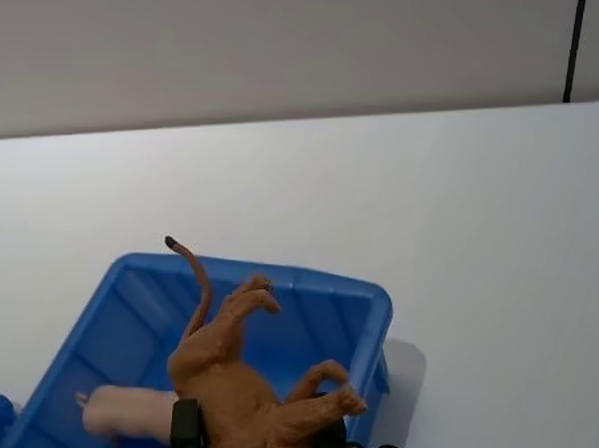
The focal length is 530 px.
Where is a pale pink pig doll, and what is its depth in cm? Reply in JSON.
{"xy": [116, 411], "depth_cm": 29.6}
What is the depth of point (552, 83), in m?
0.38
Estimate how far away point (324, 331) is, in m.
0.30
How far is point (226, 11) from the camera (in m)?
0.42
